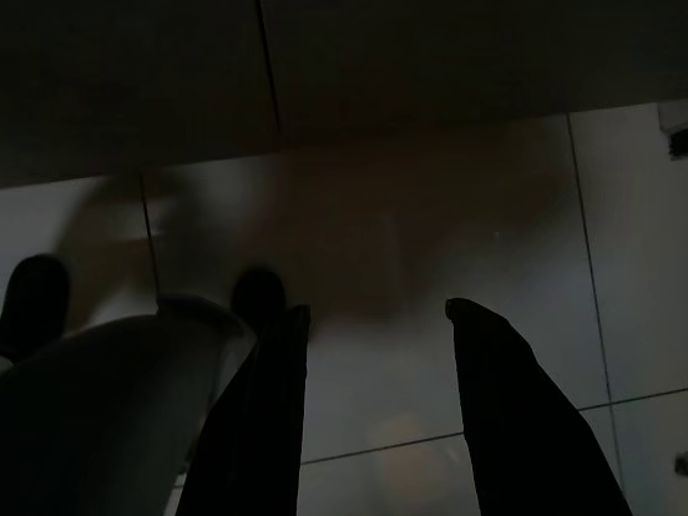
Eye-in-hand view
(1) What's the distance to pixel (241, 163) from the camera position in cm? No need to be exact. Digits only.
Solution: 60
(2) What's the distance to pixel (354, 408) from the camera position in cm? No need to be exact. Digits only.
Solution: 63
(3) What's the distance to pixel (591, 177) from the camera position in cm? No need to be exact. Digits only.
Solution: 64
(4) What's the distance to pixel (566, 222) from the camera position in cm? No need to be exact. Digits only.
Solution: 64
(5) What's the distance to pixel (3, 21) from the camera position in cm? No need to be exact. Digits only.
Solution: 21
